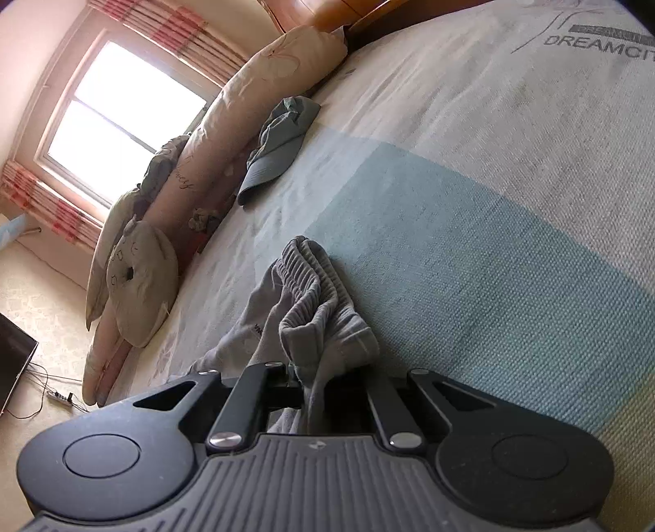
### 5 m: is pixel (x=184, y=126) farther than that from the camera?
no

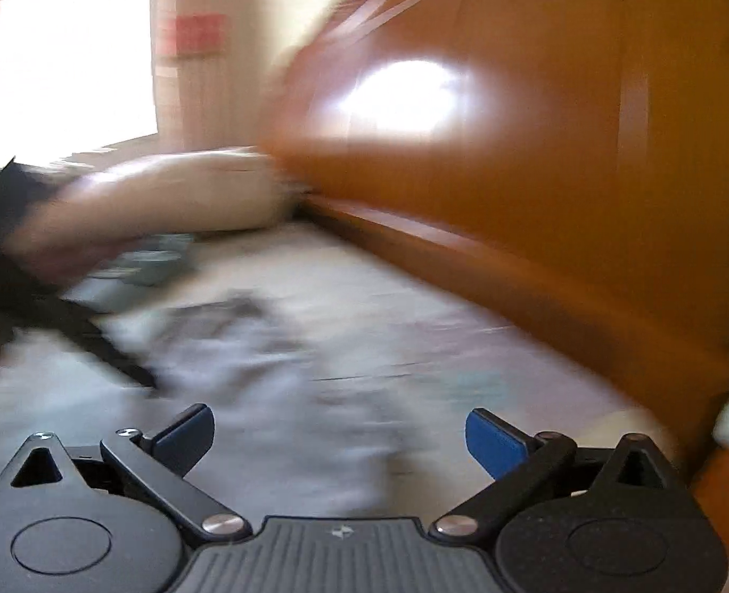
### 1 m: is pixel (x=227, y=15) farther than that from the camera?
yes

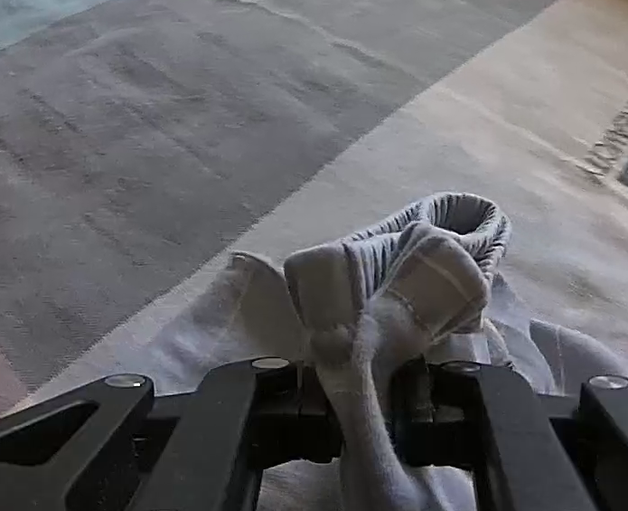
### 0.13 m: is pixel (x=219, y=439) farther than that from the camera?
no

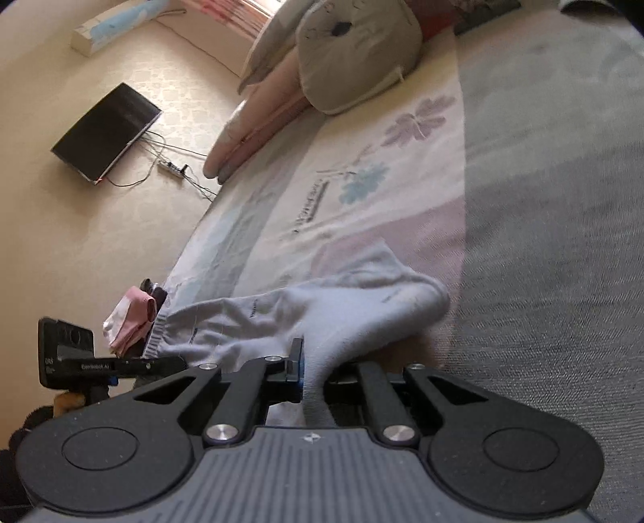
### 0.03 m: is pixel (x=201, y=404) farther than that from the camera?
yes

